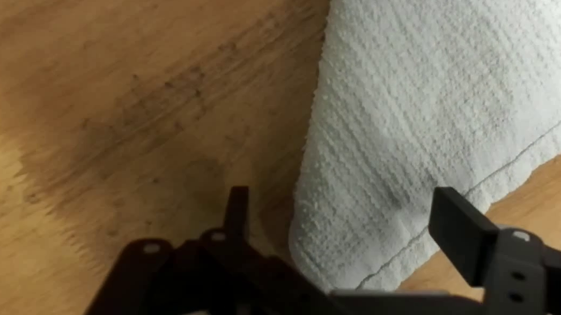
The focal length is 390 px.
depth from camera for the stitched hem at [535, 154]
I need it in cm.
Approximately 18.4 centimetres.
depth from camera for the spot at [177, 43]
I need it in cm.
Approximately 14.7 centimetres.
depth from camera for the spot at [273, 313]
I need it in cm.
Approximately 8.5 centimetres.
depth from camera for the spot at [109, 295]
I need it in cm.
Approximately 9.1 centimetres.
depth from camera for the spot at [497, 107]
I need it in cm.
Approximately 16.9 centimetres.
